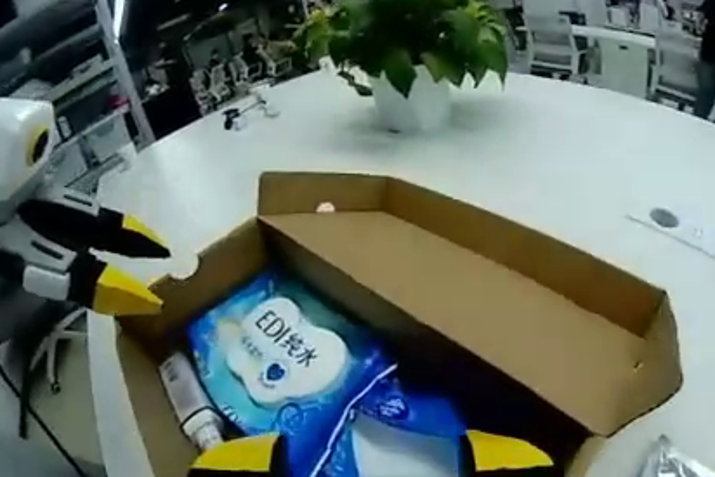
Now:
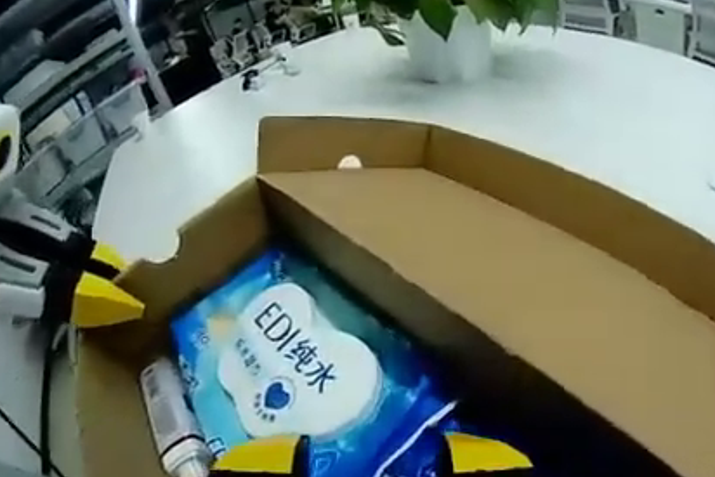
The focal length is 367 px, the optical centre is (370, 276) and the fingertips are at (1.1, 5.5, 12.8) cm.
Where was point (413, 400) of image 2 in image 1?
[368, 365]
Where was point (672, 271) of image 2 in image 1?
[569, 283]
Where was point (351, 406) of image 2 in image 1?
[328, 375]
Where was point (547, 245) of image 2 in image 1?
[468, 268]
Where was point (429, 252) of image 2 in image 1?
[381, 272]
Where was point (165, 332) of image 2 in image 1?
[181, 332]
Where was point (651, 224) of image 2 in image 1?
[553, 250]
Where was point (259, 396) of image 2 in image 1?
[262, 373]
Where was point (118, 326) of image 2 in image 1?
[139, 319]
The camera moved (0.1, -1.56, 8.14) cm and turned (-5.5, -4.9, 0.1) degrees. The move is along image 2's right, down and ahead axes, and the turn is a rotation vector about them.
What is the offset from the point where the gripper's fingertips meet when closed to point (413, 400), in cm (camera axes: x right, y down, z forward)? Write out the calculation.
In image 1: (368, 365)
Lens distortion: small
Corrected for the turn = (368, 365) rotated by (5.5, 4.9, -0.1) degrees = (399, 329)
Disparity in y = 329 - 400 = -71 px
Pixels from centre = 329 - 276 = 53 px
Depth = (focal length * move down - pixels from centre * move ahead) / disparity = (367 * (-1.56) - 53 * 8.14) / (-71) = (-572.52 - 431.42) / (-71) = -1003.94 / (-71) = 14.1 cm
Right of the camera ~ 1.7 cm
Down from the camera ~ 5.0 cm
Offset = (right, down, depth) - fingertips = (1.7, 5.0, 14.1) - (1.1, 5.5, 12.8) = (0.6, -0.5, 1.3) cm
Between the fingers? maybe
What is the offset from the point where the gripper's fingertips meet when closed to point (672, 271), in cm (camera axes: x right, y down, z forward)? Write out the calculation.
In image 1: (569, 283)
Lens distortion: too large to triangulate
Depth ~ 16.1 cm
Right of the camera ~ 17.7 cm
Down from the camera ~ -0.3 cm
Offset = (right, down, depth) - fingertips = (17.7, -0.3, 16.1) - (1.1, 5.5, 12.8) = (16.6, -5.8, 3.3) cm
Between the fingers? no
